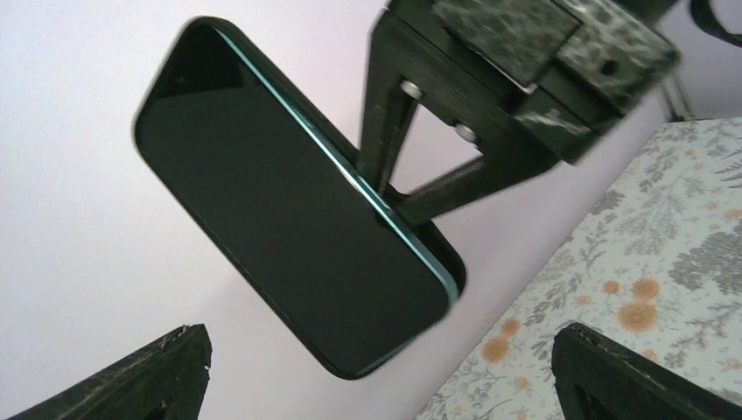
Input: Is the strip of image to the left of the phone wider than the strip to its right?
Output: No.
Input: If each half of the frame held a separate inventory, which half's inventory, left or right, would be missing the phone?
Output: Right.
